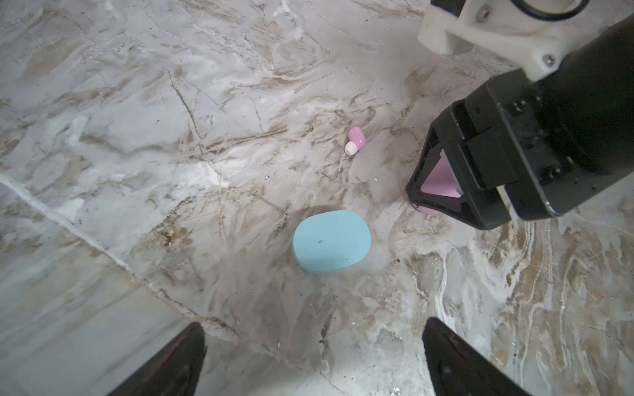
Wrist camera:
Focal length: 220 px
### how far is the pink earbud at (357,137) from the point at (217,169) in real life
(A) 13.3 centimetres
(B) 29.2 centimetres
A

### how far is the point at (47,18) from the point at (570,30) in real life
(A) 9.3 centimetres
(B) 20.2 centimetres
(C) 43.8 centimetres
C

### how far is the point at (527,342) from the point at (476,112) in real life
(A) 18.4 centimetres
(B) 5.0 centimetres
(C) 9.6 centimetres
A

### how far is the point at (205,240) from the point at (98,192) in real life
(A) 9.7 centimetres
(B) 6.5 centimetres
A

